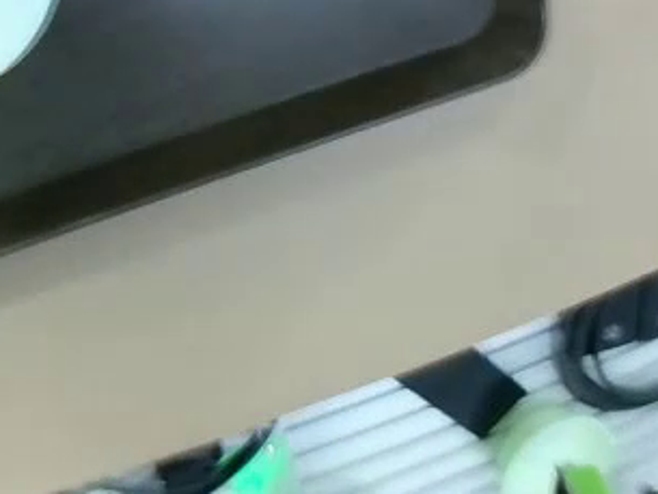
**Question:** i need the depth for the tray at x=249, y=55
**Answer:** approx. 35.9 cm

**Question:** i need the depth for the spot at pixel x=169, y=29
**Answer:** approx. 34.0 cm

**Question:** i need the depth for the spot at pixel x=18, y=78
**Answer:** approx. 32.4 cm

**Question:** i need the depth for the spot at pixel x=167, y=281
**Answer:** approx. 39.9 cm

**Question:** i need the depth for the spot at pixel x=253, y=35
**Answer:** approx. 35.6 cm

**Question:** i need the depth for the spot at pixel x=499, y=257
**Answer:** approx. 47.7 cm

